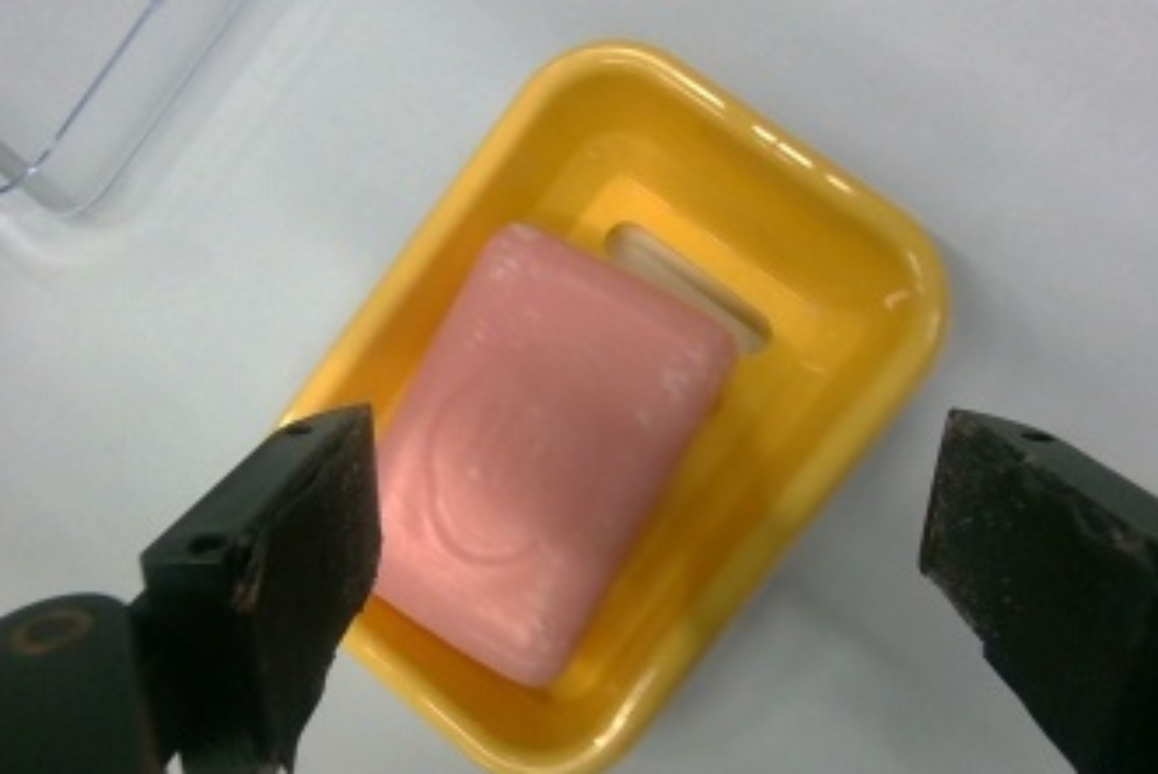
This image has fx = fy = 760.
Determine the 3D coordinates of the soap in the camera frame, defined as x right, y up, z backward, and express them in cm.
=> -0.6, -1.0, -13.7
